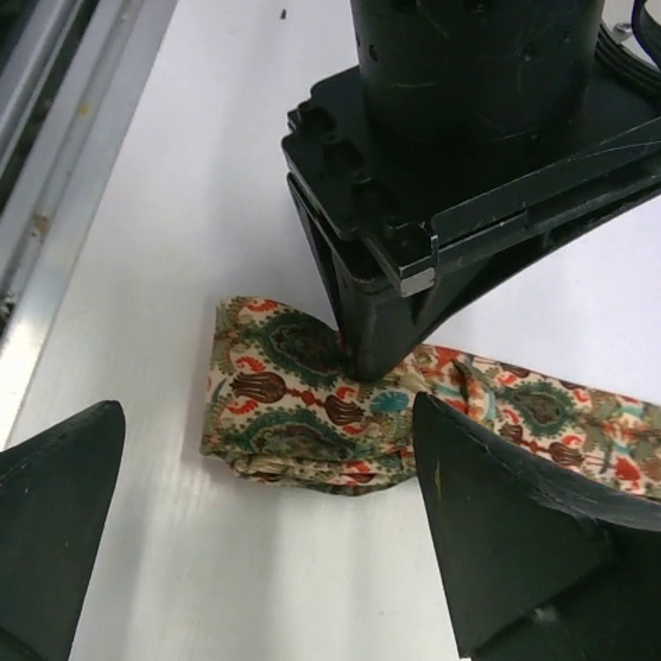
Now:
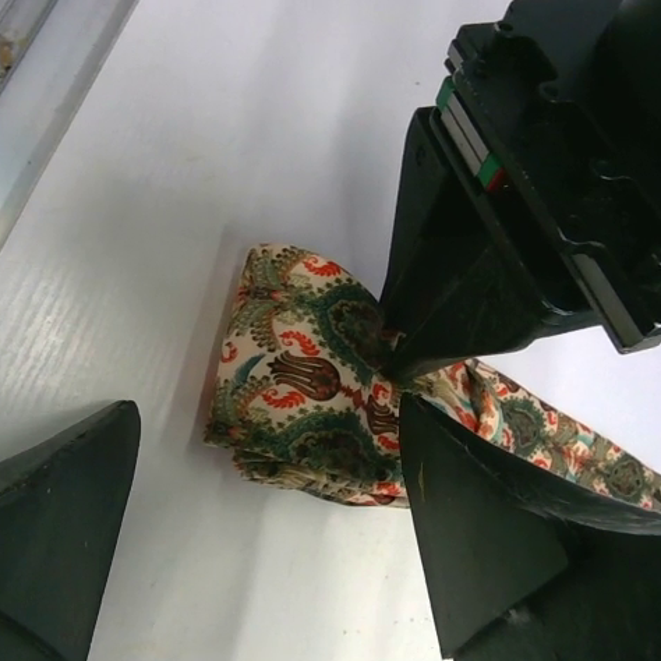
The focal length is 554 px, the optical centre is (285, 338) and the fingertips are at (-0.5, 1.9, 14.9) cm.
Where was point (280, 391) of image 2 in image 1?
[240, 402]
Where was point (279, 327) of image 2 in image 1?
[234, 356]
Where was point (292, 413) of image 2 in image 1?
[249, 416]
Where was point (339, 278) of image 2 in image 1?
[277, 310]
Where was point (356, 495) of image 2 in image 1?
[335, 477]
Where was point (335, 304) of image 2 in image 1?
[275, 330]
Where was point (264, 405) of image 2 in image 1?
[230, 414]
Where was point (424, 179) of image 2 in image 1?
[304, 221]
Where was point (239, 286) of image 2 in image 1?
[213, 336]
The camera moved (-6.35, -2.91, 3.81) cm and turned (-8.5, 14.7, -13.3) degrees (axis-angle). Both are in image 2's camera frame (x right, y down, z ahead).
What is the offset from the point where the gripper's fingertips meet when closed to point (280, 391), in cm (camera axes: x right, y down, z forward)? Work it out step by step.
Match in image 1: (240, 402)
Lens distortion: small
Corrected for the turn = (240, 402) rotated by (8.5, -14.7, 13.3) degrees = (87, 291)
Shift in x = 87 − 280 = -193 px
Pixels from centre = 87 − 285 = -198 px
Depth = (focal length × move right − pixels from centre × move ahead) / shift = (554 × (-6.35) − (-198) × 3.81) / (-193) = (-3517.9 − (-754.38)) / (-193) = -2763.52 / (-193) = 14.3 cm
Right of the camera = (x − centre x) × depth / focal length = (280 − 285) × 14.3 / 554 = -0.1 cm
Down from the camera = (y − centre y) × depth / focal length = (391 − 338) × 14.3 / 554 = 1.4 cm
Offset = (right, down, depth) − fingertips = (-0.1, 1.4, 14.3) − (-0.5, 1.9, 14.9) = (0.4, -0.5, -0.6) cm
Between the fingers? yes
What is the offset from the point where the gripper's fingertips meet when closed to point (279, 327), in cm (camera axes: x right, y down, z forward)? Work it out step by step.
Match in image 1: (234, 356)
Lens distortion: small
Corrected for the turn = (234, 356) rotated by (8.5, -14.7, 13.3) degrees = (91, 242)
Shift in x = 91 − 279 = -188 px
Pixels from centre = 91 − 285 = -194 px
Depth = (focal length × move right − pixels from centre × move ahead) / shift = (554 × (-6.35) − (-194) × 3.81) / (-188) = (-3517.9 − (-739.14)) / (-188) = -2778.76 / (-188) = 14.8 cm
Right of the camera = (x − centre x) × depth / focal length = (279 − 285) × 14.8 / 554 = -0.2 cm
Down from the camera = (y − centre y) × depth / focal length = (327 − 338) × 14.8 / 554 = -0.3 cm
Offset = (right, down, depth) − fingertips = (-0.2, -0.3, 14.8) − (-0.5, 1.9, 14.9) = (0.3, -2.2, -0.1) cm
Between the fingers? no
